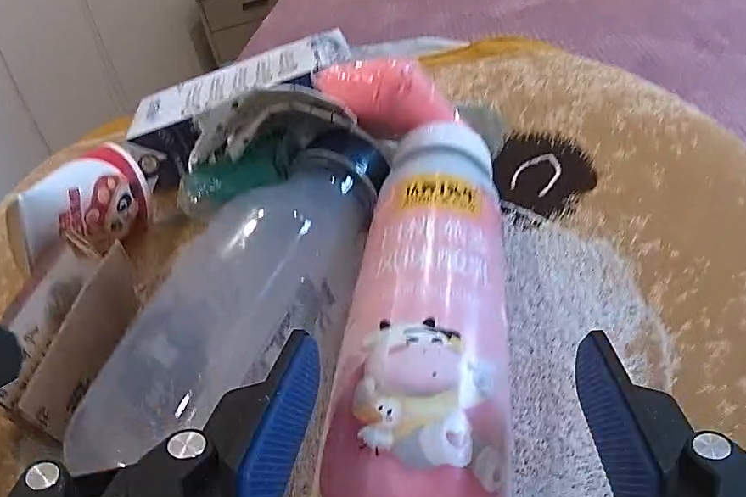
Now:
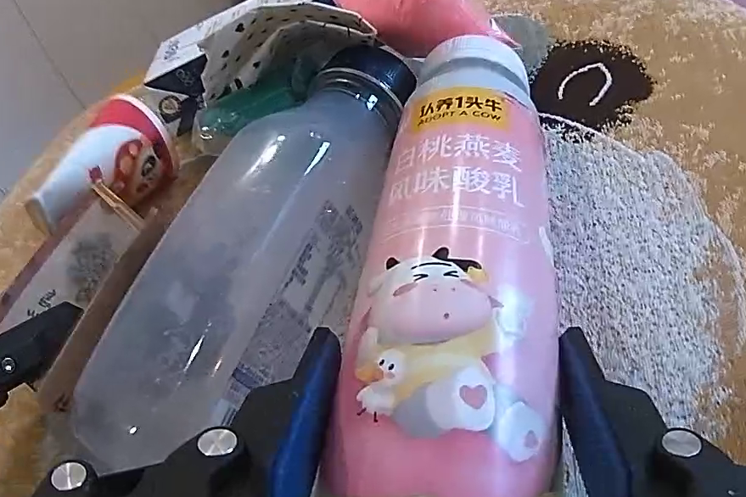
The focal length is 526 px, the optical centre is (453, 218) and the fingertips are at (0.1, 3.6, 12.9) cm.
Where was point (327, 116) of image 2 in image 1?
[307, 195]
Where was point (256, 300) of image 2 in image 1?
[240, 360]
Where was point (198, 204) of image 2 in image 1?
[186, 267]
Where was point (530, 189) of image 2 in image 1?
[495, 270]
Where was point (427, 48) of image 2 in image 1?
[399, 134]
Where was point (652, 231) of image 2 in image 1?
[590, 311]
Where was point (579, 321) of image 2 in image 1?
[523, 388]
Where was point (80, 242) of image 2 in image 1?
[56, 284]
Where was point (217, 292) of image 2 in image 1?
[201, 348]
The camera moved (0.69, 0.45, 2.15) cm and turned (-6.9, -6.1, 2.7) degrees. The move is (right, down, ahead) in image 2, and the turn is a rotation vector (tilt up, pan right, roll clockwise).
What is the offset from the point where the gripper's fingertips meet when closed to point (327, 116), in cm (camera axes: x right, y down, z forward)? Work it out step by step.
Same point in image 1: (307, 195)
Lens distortion: small
With the camera's turn undone = (307, 195) rotated by (6.9, 6.1, -2.7) degrees = (362, 138)
Shift in x = 362 - 327 = 35 px
Pixels from centre = 362 - 453 = -91 px
Depth = (focal length × move right - pixels from centre × move ahead) / shift = (526 × 0.69 - (-91) × 2.15) / 35 = (362.94 - (-195.65)) / 35 = 558.59 / 35 = 16.0 cm
Right of the camera ≈ -4.0 cm
Down from the camera ≈ -3.2 cm
Offset = (right, down, depth) - fingertips = (-4.0, -3.2, 16.0) - (0.1, 3.6, 12.9) = (-4.1, -6.8, 3.1) cm
Between the fingers? no
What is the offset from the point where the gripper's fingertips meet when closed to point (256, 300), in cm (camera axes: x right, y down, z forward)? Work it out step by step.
Same point in image 1: (240, 360)
Lens distortion: too large to triangulate
Estimated depth ≈ 12.3 cm
Right of the camera ≈ -4.9 cm
Down from the camera ≈ 2.1 cm
Offset = (right, down, depth) - fingertips = (-4.9, 2.1, 12.3) - (0.1, 3.6, 12.9) = (-5.0, -1.5, -0.6) cm
Between the fingers? no
